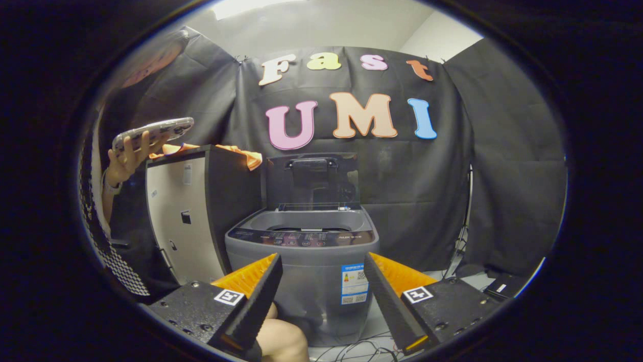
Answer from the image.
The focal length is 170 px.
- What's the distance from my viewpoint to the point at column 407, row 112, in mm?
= 772
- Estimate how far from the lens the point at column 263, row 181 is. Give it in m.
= 0.636
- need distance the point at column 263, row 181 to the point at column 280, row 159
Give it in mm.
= 123
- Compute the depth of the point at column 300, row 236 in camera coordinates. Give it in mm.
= 368
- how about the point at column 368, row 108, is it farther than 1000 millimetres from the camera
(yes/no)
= No
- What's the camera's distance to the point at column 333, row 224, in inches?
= 22.0
